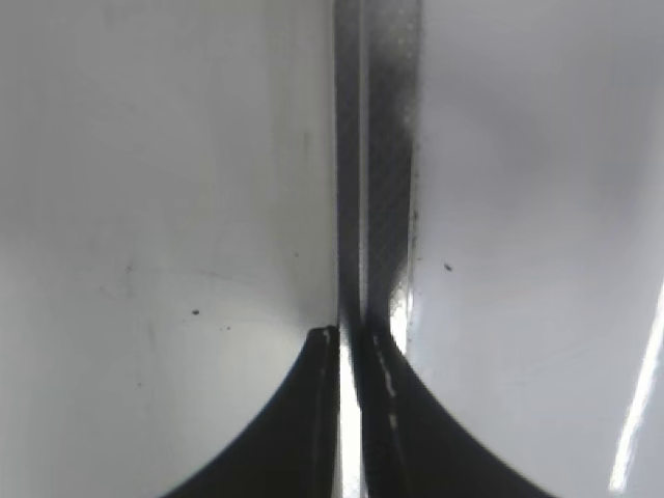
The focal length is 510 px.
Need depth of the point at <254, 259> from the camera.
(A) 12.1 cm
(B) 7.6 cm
A

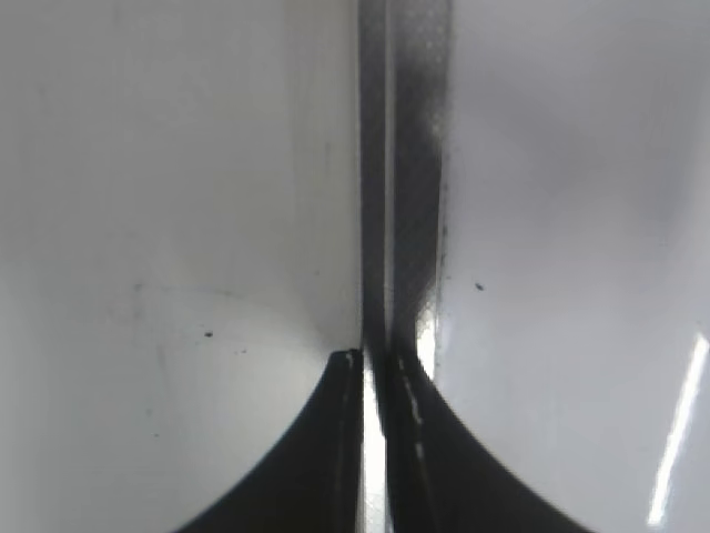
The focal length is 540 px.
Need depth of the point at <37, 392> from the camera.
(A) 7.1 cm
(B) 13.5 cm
B

